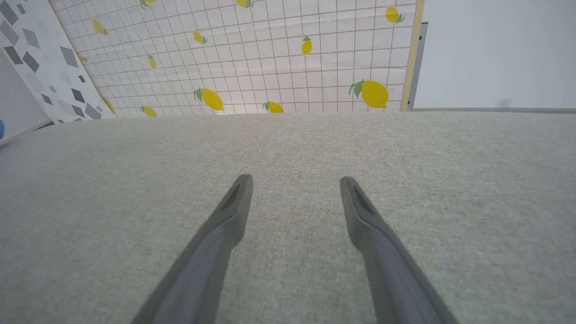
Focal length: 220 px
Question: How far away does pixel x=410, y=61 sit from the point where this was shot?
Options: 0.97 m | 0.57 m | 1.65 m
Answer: 0.57 m

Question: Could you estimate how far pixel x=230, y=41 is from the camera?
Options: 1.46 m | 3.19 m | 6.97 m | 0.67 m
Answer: 0.67 m

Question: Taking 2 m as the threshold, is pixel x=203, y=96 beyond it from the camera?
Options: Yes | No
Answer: No

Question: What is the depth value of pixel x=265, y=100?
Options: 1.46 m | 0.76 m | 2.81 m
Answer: 0.76 m

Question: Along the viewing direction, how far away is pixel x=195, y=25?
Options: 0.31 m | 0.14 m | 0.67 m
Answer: 0.67 m

